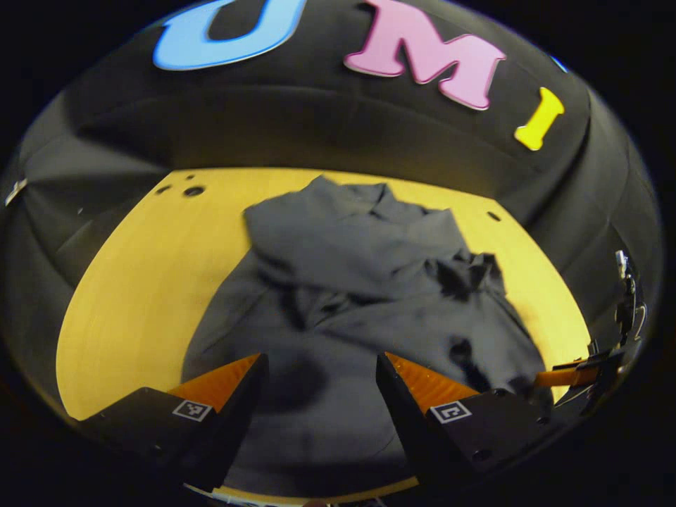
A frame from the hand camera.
camera depth of pixel column 310, row 275: 28.8 centimeters
camera depth of pixel column 187, row 217: 36.0 centimeters
camera depth of pixel column 472, row 174: 56.1 centimeters
camera depth of pixel column 320, row 408: 17.0 centimeters
camera depth of pixel column 429, row 416: 6.1 centimeters
camera depth of pixel column 158, row 136: 34.2 centimeters
pixel column 236, row 127 camera distance: 39.0 centimeters
